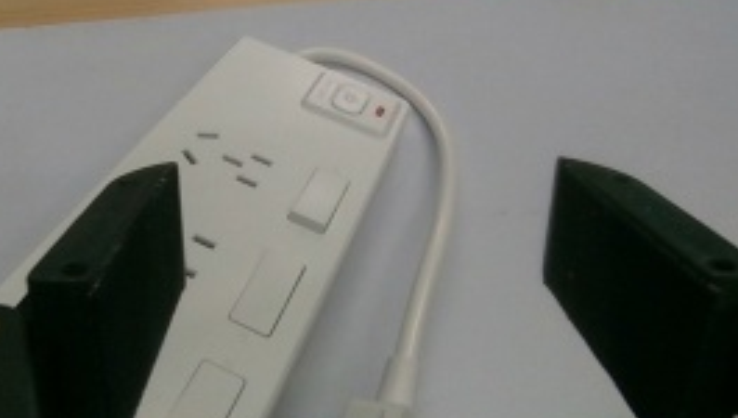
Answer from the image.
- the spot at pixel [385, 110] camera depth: 26.0 centimeters
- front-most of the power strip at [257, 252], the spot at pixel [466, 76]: the power strip at [257, 252]
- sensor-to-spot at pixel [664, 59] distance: 41.2 centimeters
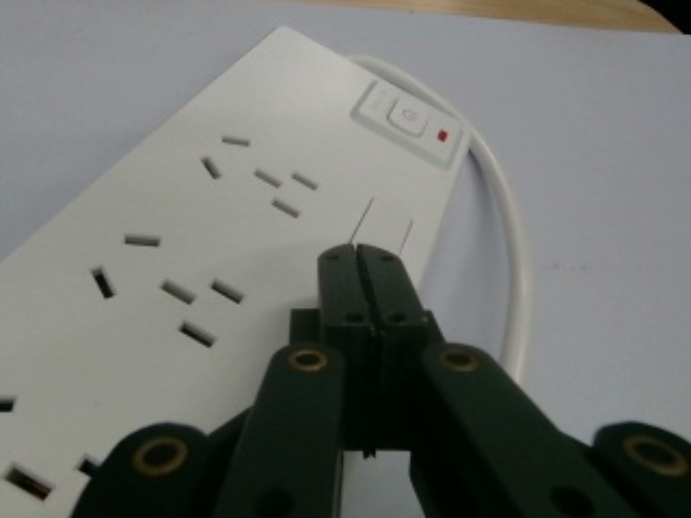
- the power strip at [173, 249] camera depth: 10.8 centimeters
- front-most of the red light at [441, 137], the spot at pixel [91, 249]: the spot at pixel [91, 249]
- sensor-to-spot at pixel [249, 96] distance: 14.8 centimeters
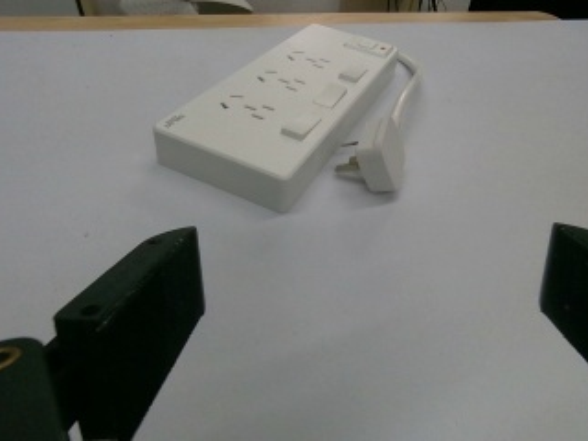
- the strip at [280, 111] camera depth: 25.0 centimeters
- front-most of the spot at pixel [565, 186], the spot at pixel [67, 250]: the spot at pixel [67, 250]
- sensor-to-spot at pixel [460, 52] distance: 41.5 centimeters
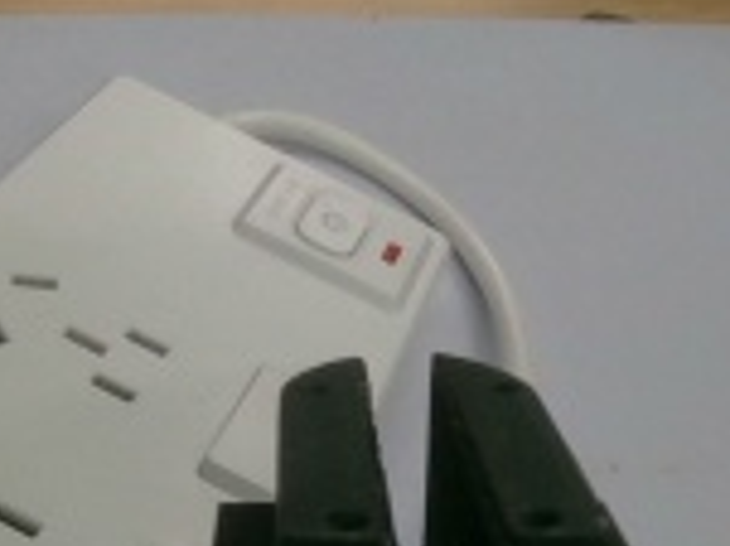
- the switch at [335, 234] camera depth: 22.1 centimeters
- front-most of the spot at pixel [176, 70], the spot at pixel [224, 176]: the spot at pixel [224, 176]
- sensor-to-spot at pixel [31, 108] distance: 25.7 centimeters
